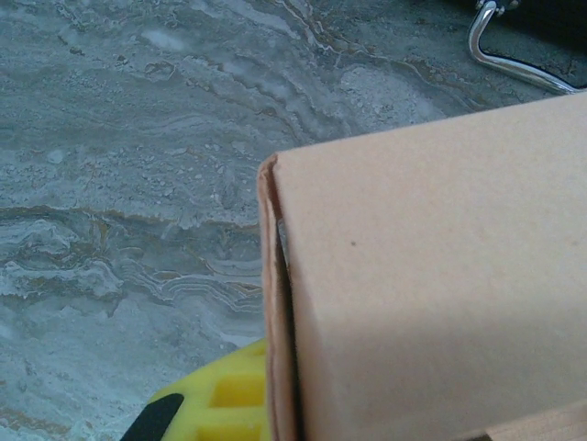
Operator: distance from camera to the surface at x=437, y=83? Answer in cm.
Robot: 26.7 cm or so.
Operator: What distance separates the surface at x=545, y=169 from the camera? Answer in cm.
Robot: Its depth is about 6.3 cm.
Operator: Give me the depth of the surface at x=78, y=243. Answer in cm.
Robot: 23.4 cm.
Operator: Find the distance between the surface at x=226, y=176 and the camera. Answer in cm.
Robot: It's 24.7 cm away.
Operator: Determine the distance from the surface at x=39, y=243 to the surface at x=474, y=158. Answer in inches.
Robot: They're about 10.4 in apart.
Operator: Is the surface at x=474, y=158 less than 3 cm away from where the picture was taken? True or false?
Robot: false
